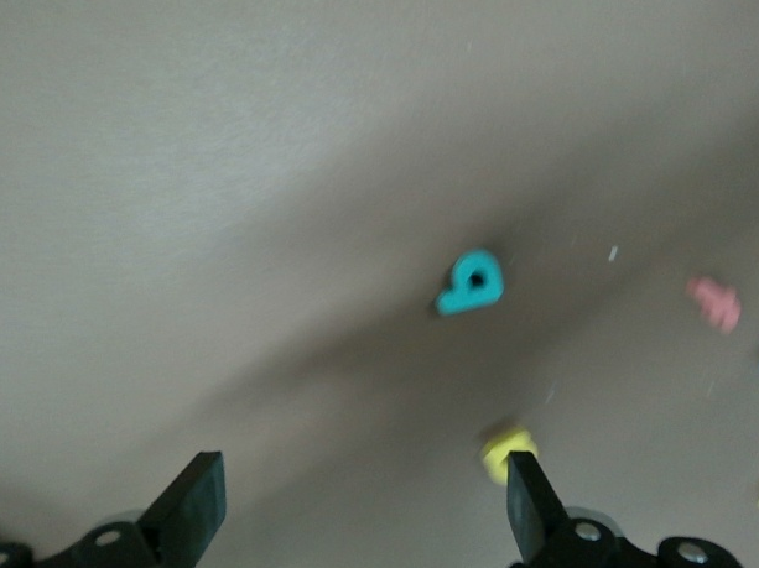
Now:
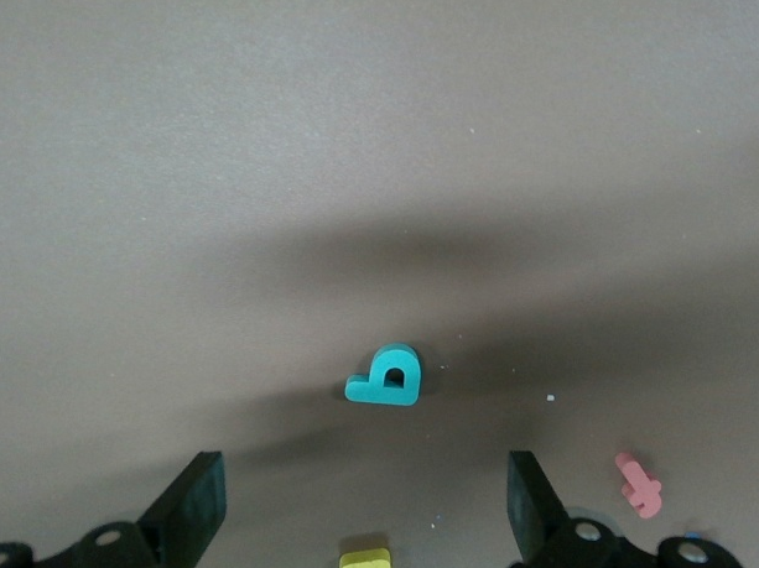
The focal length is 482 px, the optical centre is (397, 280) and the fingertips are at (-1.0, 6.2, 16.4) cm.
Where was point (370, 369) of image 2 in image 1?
[453, 280]
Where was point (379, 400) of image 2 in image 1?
[469, 304]
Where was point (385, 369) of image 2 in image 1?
[467, 275]
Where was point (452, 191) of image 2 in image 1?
[470, 104]
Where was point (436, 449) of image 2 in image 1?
[532, 330]
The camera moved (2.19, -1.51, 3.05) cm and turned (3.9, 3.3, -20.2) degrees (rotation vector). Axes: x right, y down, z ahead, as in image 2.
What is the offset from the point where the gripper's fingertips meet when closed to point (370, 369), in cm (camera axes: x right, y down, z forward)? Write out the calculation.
Same point in image 1: (453, 280)
Lens distortion: small
With the camera's turn undone = (453, 280) rotated by (-3.9, -3.3, 20.2) degrees = (417, 327)
Parallax in x = 417 - 370 = 47 px
Pixels from centre = 417 - 397 = 20 px
Depth = (focal length * move right - pixels from centre * move ahead) / parallax = (482 * 2.19 - 20 * 3.05) / 47 = (1055.58 - 61) / 47 = 994.58 / 47 = 21.2 cm
Right of the camera = (x - centre x) * depth / focal length = (370 - 397) * 21.2 / 482 = -1.2 cm
Down from the camera = (y - centre y) * depth / focal length = (369 - 280) * 21.2 / 482 = 3.9 cm
From the fingertips = (right, down, depth) - fingertips = (-1.2, 3.9, 21.2) - (-1.0, 6.2, 16.4) = (-0.2, -2.3, 4.8) cm
Is that point where the fingertips would close? no
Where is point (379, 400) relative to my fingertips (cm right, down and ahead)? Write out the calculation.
Same point in image 1: (469, 304)
Lens distortion: small
With the camera's turn undone = (469, 304) rotated by (-3.9, -3.3, 20.2) degrees = (423, 355)
Parallax in y = 355 - 400 = -45 px
Pixels from centre = 355 - 280 = 75 px
Depth = (focal length * move down - pixels from centre * move ahead) / parallax = (482 * (-1.51) - 75 * 3.05) / (-45) = (-727.82 - 228.75) / (-45) = -956.57 / (-45) = 21.3 cm
Right of the camera = (x - centre x) * depth / focal length = (379 - 397) * 21.3 / 482 = -0.8 cm
Down from the camera = (y - centre y) * depth / focal length = (400 - 280) * 21.3 / 482 = 5.3 cm
From the fingertips = (right, down, depth) - fingertips = (-0.8, 5.3, 21.3) - (-1.0, 6.2, 16.4) = (0.2, -0.9, 4.9) cm
Is that point where the fingertips would close? no
